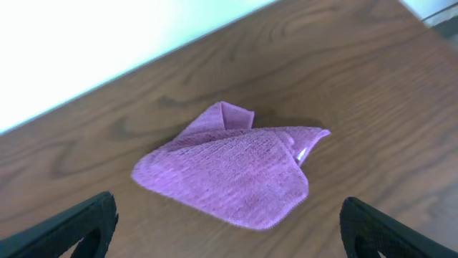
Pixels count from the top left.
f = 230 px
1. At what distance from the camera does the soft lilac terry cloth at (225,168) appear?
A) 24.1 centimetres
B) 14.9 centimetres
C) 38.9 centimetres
A)
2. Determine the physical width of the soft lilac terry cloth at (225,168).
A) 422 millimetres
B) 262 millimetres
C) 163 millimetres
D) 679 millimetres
C)
